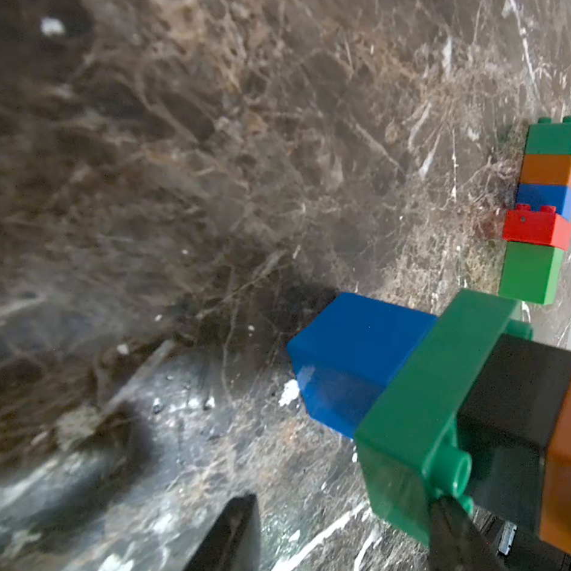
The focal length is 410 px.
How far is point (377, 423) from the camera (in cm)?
9.7
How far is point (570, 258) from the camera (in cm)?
51.4
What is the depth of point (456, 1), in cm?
17.7
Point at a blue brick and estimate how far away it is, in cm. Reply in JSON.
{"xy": [351, 350], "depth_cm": 12.3}
